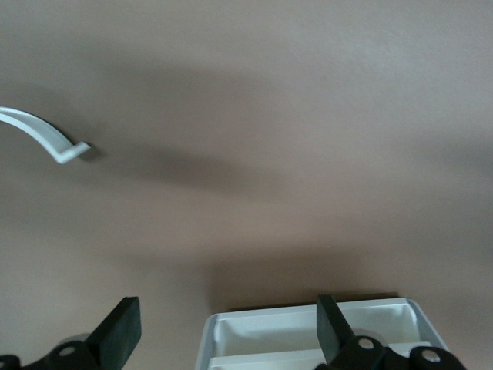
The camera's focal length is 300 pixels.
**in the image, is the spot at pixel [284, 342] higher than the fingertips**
no

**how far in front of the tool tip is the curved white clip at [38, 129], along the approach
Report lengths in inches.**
approx. 6.0 inches

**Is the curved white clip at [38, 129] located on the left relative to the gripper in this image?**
yes

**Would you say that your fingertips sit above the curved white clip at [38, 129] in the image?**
no

